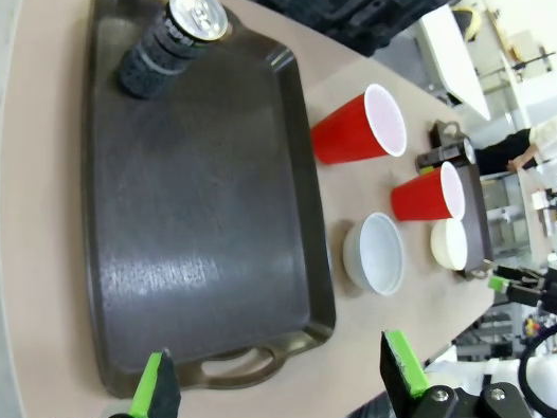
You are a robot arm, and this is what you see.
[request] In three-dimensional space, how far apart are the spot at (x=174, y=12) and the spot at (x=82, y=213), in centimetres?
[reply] 18
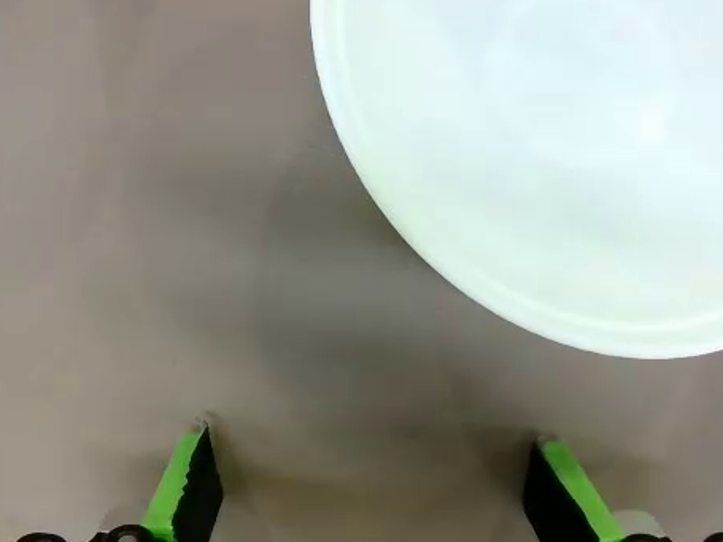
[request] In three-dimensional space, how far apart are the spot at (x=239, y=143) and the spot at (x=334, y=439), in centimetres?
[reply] 8
